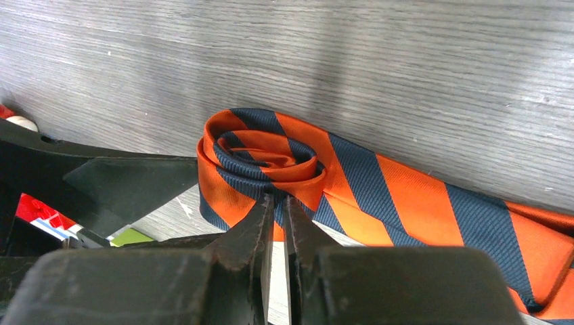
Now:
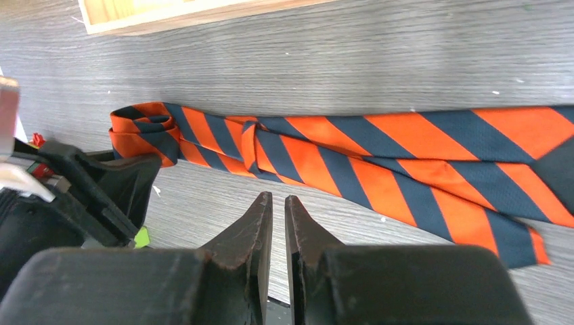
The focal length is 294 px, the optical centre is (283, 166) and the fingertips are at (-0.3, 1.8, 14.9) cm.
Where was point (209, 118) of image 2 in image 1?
[336, 142]
